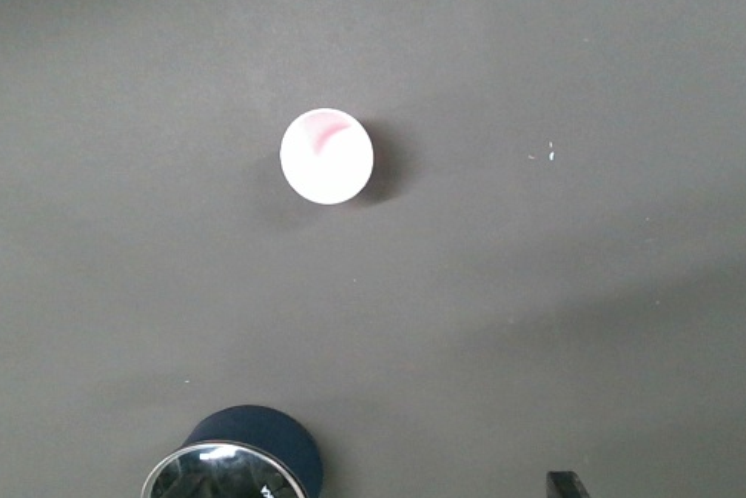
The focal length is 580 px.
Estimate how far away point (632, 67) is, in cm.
51.2
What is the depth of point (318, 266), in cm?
57.6
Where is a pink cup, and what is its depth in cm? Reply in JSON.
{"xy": [326, 156], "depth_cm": 51.2}
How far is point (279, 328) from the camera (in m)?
0.597
